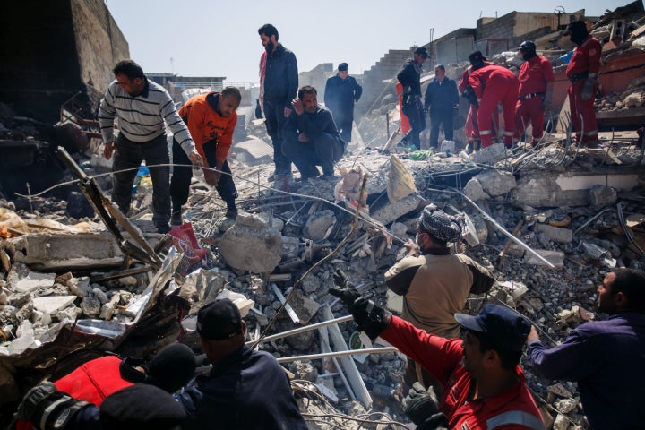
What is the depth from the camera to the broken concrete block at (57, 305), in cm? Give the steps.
Edge pixels: (32, 301), (76, 298)
Physical size parallel to the image plane ≈ 29.0 cm
Size in pixels = √((76 - 32)² + (301 - 298)²) = 44 px
Focal length ≈ 380 px
Distance = focal length × physical size / size in pixels = 380 × 29.0 / 44 = 250.5 cm
